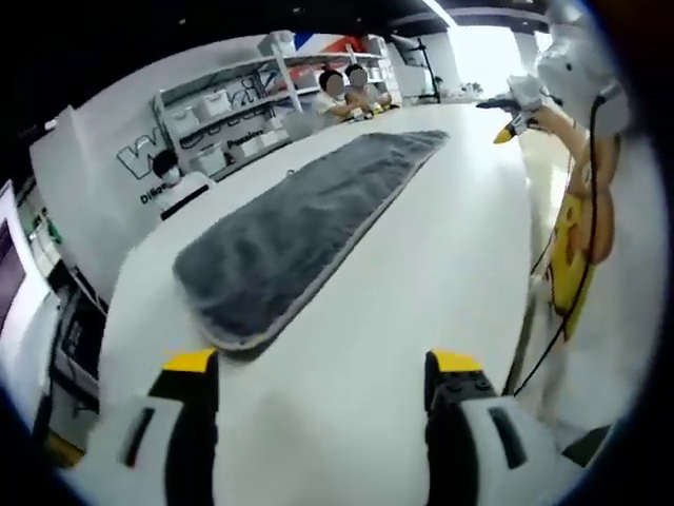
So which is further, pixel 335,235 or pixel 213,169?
The more distant is pixel 213,169.

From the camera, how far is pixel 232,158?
Estimated at 89.2 inches.

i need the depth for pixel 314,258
Roughly 9.3 inches.

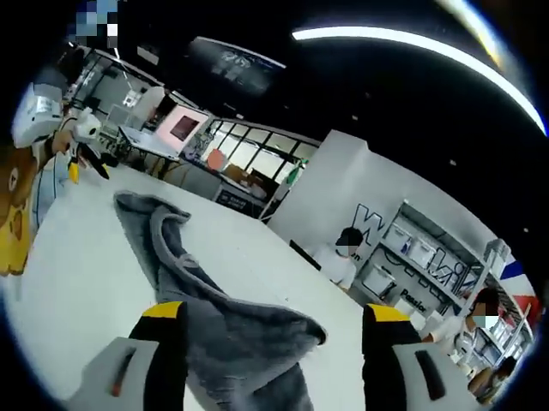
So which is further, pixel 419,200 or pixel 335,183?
The more distant is pixel 335,183.

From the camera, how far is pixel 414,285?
Estimated at 69.7 inches.

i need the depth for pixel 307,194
Roughly 115.0 inches.

